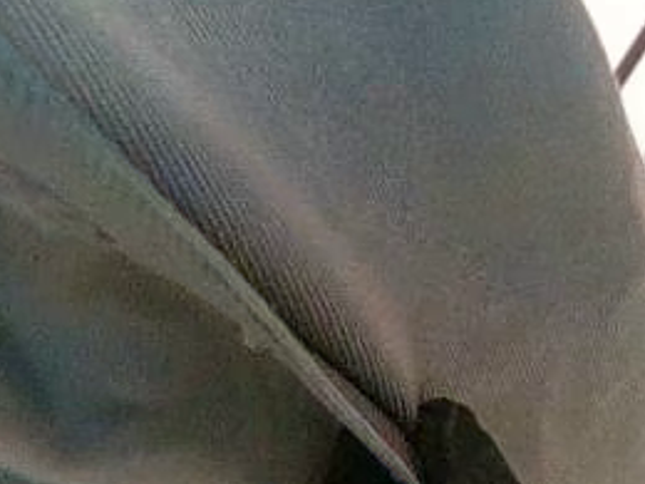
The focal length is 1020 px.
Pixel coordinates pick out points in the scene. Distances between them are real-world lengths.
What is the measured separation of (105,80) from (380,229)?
0.093 feet

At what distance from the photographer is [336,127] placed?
0.277 feet

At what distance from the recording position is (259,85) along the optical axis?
0.080 meters

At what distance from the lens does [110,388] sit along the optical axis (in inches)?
3.25

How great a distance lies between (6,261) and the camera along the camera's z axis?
0.076m

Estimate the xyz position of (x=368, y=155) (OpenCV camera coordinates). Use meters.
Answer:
(0.004, -0.007, 0.087)

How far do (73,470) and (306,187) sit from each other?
3.2 centimetres

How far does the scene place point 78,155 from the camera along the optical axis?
2.78 inches

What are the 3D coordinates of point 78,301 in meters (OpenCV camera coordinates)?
(-0.019, 0.005, 0.079)

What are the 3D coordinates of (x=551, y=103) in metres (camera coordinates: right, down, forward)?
(0.022, -0.013, 0.098)

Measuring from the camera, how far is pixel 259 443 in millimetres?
92

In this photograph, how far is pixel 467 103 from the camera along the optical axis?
0.305 feet

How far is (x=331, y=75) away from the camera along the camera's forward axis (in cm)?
8.4

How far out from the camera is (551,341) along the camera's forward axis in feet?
0.370
